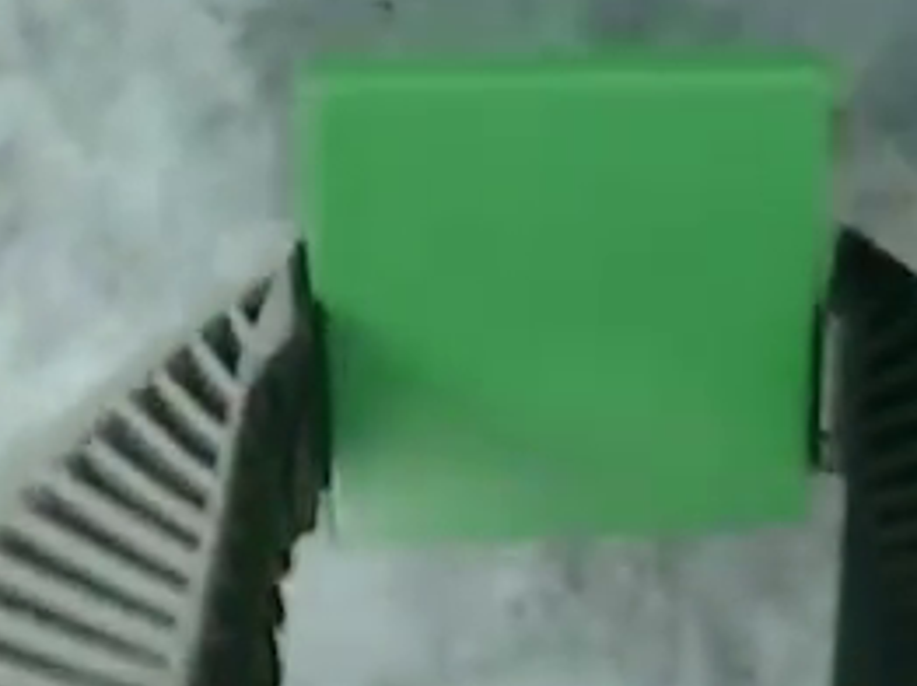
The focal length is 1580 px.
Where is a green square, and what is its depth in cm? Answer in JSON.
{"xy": [565, 250], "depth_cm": 11.7}
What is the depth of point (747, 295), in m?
0.118
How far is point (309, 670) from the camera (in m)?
0.146
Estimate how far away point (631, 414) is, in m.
0.120
